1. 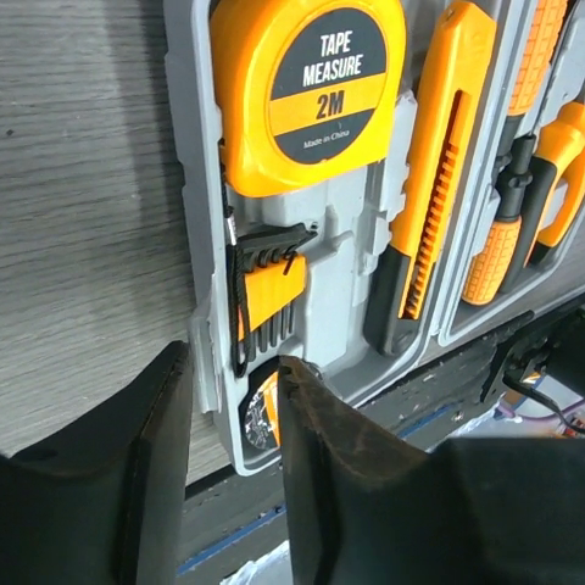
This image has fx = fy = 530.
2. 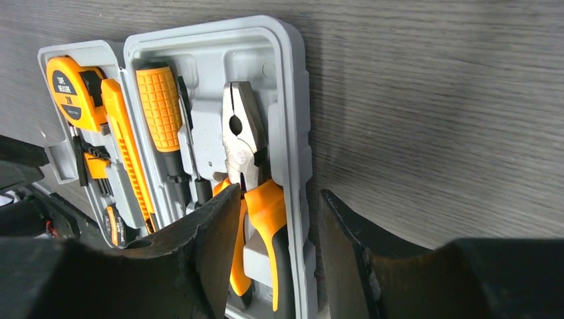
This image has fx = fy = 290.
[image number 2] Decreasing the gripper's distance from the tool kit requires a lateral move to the left.
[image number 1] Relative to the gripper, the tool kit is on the right.
